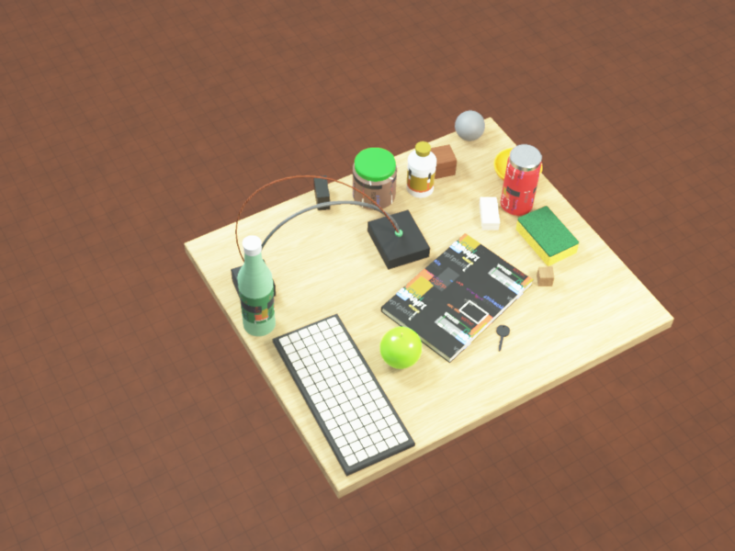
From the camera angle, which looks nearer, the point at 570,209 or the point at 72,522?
the point at 570,209

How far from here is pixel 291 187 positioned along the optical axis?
3.53m

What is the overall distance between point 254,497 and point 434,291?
103.7cm

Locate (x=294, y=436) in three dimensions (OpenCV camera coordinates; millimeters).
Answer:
(-194, 427, 2989)

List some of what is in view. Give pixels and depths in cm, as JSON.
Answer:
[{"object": "block", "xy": [545, 276], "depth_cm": 210.6}]

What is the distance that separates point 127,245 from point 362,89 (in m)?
0.99

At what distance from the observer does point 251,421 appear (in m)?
3.02

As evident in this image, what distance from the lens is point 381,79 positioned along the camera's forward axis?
3.85 metres

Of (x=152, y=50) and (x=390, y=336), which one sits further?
(x=152, y=50)

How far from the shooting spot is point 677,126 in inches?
147.16

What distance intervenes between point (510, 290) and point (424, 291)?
0.523 feet

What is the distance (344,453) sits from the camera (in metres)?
1.88

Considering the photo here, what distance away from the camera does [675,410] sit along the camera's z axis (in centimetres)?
306.4

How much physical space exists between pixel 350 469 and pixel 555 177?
1934 mm

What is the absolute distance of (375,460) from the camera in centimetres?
187.8

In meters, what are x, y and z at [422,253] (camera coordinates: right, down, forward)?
(0.104, -0.041, 2.143)

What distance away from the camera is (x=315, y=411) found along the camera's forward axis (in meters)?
1.93

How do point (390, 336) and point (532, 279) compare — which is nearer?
point (390, 336)
